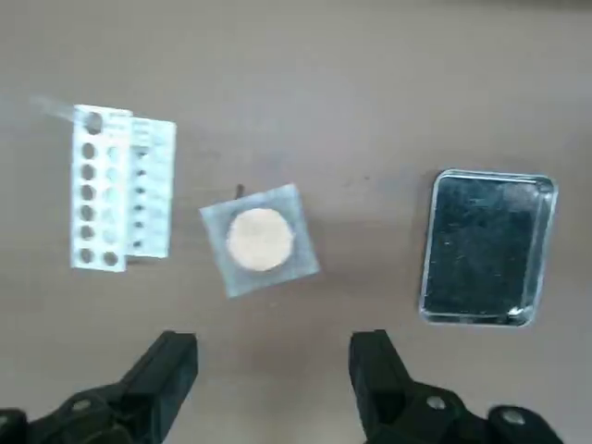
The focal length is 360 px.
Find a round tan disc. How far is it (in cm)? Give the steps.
Location: (260, 238)
Endpoints: (230, 254), (288, 225)
Span in the image = √((288 - 230)² + (254 - 225)²) = 65 px
True span ≈ 8.4 cm
Depth = focal length × true span / span in the image = 360 × 8.4 / 65 = 46.5 cm
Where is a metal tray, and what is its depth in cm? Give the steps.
Location: (490, 217)
Endpoints: (479, 324), (497, 173)
Span in the image = √((497 - 479)² + (324 - 173)²) = 152 px
True span ≈ 26.2 cm
Depth = focal length × true span / span in the image = 360 × 26.2 / 152 = 62.1 cm
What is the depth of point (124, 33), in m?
0.54
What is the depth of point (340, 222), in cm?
59.4
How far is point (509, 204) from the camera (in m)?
0.60
